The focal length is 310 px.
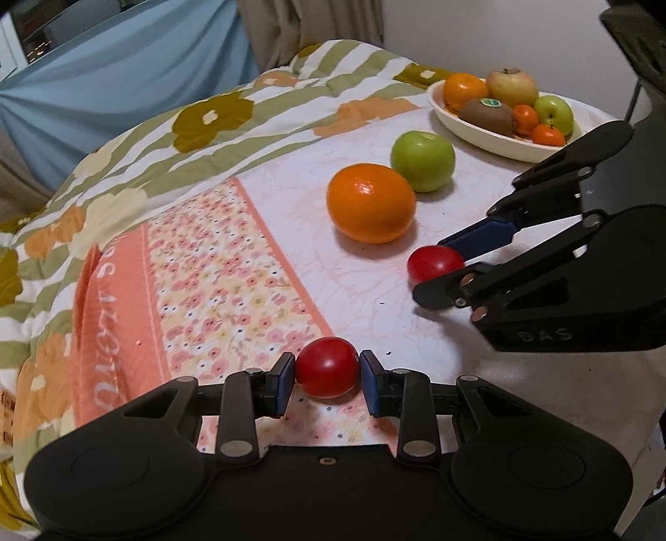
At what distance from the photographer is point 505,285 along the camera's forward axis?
10.5 cm

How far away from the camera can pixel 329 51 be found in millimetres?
908

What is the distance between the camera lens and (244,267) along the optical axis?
226 mm

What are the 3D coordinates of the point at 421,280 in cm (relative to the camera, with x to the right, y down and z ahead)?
(5.3, -0.5, 17.0)

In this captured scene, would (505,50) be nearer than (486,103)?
No

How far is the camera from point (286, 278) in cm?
21.5

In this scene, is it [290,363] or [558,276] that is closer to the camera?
[558,276]

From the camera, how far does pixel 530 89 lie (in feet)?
0.832

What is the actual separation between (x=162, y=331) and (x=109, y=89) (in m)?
1.368

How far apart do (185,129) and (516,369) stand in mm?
968

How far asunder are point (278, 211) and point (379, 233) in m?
0.102

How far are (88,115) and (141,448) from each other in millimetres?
1510

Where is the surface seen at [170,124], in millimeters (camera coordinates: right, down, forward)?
(-497, -520, 788)

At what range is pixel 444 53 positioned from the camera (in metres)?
0.940

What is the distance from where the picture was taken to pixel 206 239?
0.827ft

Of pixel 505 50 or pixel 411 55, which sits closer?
pixel 505 50

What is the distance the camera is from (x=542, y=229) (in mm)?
204
